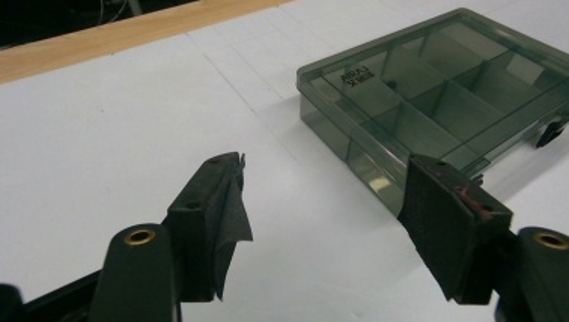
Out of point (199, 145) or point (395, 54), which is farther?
point (395, 54)

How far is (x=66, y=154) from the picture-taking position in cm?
25.3

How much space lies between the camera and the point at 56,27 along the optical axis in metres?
1.500

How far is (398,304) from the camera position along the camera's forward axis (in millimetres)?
184

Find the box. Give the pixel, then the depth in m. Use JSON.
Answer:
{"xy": [453, 101], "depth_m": 0.251}

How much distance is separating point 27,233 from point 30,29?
168.4 centimetres

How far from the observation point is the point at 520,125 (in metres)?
0.208

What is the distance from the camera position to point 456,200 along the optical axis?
2.94 inches

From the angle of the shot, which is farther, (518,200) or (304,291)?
(518,200)

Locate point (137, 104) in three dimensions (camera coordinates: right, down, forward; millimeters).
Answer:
(-129, -50, 290)

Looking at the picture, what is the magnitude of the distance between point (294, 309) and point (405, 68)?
8.15 inches

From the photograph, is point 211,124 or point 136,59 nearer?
point 211,124

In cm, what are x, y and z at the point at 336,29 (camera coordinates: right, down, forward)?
(6.0, -15.1, 37.5)

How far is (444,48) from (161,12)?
35.3 cm

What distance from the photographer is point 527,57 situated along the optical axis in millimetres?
270

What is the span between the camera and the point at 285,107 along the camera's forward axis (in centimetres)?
29.0

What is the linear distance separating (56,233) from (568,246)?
0.252m

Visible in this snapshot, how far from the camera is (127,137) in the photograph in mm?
265
